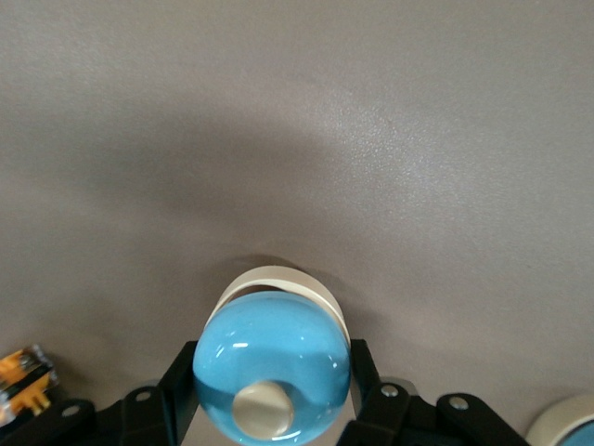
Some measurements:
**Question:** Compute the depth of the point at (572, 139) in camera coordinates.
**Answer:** It's 15.2 centimetres away.

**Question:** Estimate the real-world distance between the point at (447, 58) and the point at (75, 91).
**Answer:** I'd say 15.6 centimetres.

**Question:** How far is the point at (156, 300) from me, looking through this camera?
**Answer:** Close to 16.5 centimetres.

